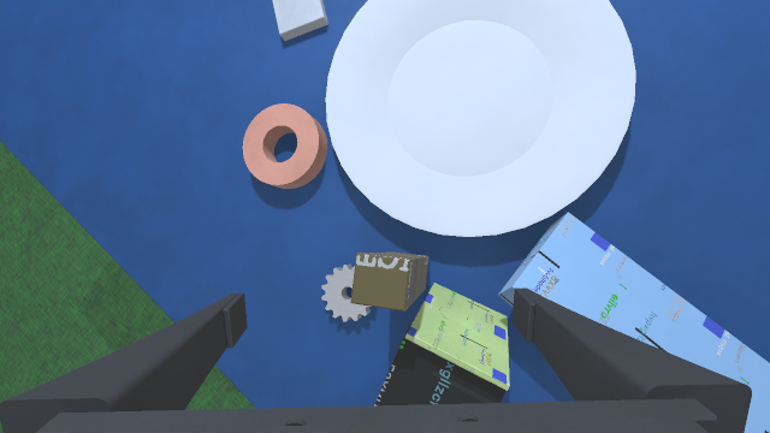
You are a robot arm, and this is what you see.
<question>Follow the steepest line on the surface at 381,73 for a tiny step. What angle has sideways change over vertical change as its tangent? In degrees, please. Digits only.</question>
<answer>70</answer>
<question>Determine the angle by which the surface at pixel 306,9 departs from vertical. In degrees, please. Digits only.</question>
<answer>90</answer>
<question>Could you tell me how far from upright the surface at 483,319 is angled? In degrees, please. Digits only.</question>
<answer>16</answer>
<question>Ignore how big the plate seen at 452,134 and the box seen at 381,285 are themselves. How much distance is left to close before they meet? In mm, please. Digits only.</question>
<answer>18</answer>
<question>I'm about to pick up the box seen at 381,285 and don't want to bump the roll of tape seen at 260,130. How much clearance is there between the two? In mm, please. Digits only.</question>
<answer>95</answer>
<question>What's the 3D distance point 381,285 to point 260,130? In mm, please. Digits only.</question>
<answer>194</answer>
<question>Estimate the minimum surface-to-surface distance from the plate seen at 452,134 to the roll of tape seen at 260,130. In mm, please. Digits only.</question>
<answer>10</answer>
